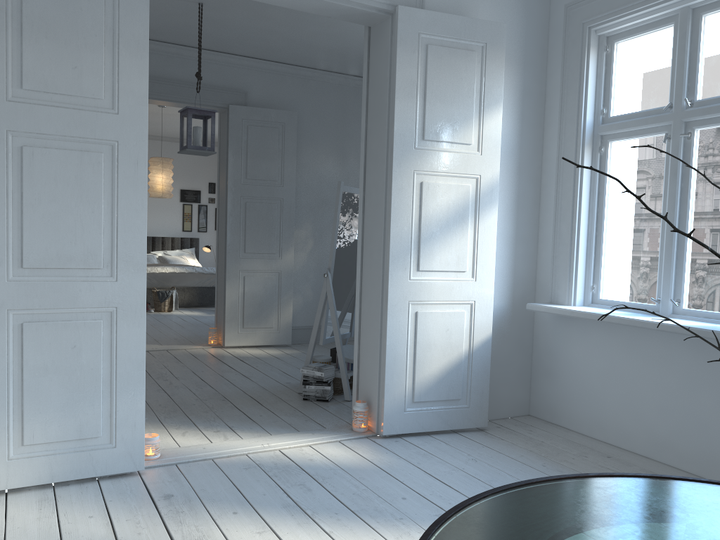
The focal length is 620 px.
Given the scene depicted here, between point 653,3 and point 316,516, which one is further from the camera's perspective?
point 653,3

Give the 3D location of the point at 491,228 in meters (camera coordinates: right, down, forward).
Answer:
(0.76, -0.30, 3.59)

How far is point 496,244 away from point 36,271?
8.26 feet

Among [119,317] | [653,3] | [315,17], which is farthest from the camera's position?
[315,17]

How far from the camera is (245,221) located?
6.08m

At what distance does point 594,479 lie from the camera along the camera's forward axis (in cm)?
161

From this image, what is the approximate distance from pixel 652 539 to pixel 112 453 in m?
2.26

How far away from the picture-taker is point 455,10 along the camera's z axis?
3.56 metres

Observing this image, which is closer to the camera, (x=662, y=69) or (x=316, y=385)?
(x=662, y=69)

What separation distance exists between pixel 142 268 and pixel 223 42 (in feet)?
11.4

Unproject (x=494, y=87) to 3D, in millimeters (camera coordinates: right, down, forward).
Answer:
(763, -1099, 3534)

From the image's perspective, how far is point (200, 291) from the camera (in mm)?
9423

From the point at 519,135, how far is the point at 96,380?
276cm

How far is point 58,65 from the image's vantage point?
100 inches

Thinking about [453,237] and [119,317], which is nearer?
[119,317]

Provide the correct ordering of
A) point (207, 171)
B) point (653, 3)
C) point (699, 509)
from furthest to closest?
point (207, 171), point (653, 3), point (699, 509)

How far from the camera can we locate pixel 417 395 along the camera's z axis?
3509 millimetres

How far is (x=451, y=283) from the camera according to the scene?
3531 mm

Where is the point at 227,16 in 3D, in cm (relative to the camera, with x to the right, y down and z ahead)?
(-104, -208, 489)

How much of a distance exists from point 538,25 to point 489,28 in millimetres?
549

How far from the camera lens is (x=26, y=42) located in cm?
249

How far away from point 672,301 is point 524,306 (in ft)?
3.15

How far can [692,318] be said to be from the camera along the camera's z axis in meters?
3.11
